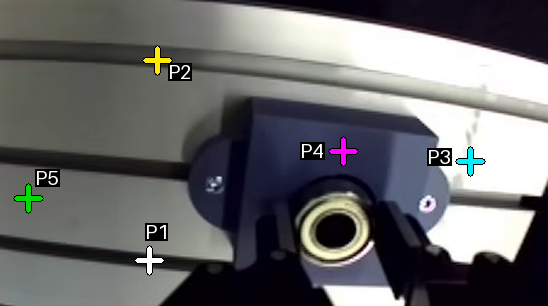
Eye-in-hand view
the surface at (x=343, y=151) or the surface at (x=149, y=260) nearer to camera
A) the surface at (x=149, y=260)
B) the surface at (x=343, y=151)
B

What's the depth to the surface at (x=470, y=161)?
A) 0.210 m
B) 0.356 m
A

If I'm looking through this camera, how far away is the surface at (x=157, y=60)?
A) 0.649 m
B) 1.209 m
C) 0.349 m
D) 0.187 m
D

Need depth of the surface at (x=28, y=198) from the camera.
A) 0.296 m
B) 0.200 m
B

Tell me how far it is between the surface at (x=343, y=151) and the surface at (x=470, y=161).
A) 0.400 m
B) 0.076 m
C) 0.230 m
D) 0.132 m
B

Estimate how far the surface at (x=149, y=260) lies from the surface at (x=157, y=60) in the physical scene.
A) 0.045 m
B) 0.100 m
B

